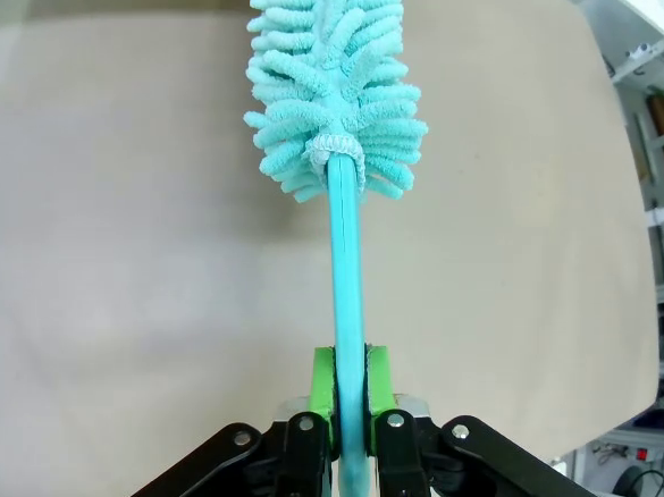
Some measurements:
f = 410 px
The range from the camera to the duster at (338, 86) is 13.3 centimetres.
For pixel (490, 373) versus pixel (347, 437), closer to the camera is pixel (347, 437).
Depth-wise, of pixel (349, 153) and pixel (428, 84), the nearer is pixel (349, 153).
